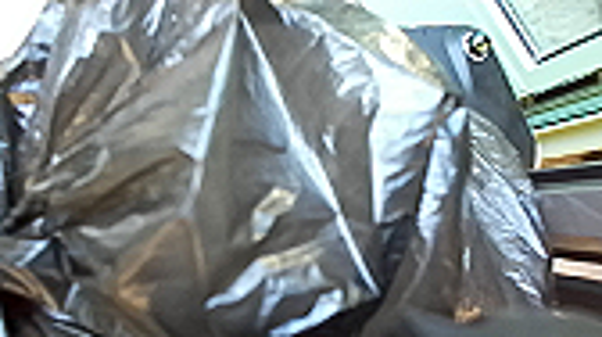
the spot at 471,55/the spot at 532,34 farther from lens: the spot at 532,34
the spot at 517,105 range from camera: 59.4 centimeters
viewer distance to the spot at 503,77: 59.4 centimeters
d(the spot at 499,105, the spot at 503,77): 6.9 centimeters
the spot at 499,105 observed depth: 56.6 centimeters
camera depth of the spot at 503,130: 57.9 centimeters
